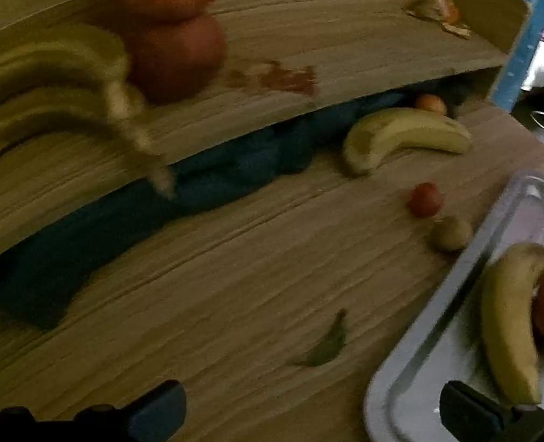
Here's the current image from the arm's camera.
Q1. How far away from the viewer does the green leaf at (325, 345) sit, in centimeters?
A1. 22.1 cm.

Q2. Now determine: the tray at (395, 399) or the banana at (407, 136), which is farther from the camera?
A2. The banana.

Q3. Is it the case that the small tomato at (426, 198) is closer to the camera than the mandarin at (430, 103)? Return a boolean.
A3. True

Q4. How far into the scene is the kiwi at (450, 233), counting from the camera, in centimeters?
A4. 25.7 cm.

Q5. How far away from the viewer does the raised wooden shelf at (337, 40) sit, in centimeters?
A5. 31.2 cm.

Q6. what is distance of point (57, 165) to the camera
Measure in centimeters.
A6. 20.5 cm.

